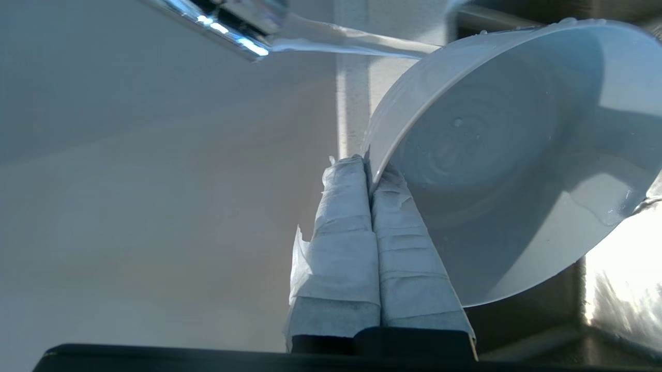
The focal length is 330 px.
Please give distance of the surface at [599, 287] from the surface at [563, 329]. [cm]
7.4
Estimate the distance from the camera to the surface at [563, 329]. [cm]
44.3
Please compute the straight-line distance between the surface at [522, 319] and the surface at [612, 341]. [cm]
10.9
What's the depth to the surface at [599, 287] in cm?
42.4
